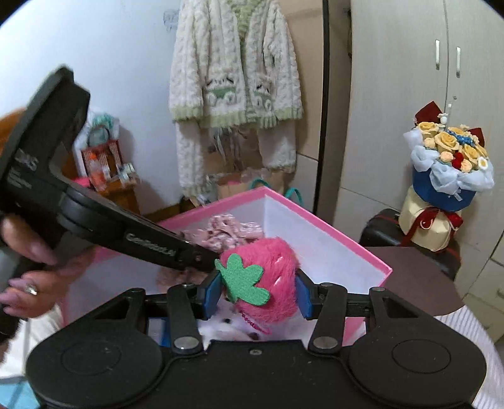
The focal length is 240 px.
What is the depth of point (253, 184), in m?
1.025
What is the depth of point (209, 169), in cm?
138.3
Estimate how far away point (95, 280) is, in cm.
21.9
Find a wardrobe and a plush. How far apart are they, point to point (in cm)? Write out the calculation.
Wardrobe: pixel (417, 53), depth: about 45.1 cm
Plush: pixel (273, 254), depth: about 13.7 cm
Difference across the image: about 73.8 cm
Depth difference = 45.1 - 13.7 = 31.4 cm
Total distance = sqrt(difference across the image^2 + depth difference^2) = sqrt(73.8^2 + 31.4^2) = 80.2 cm
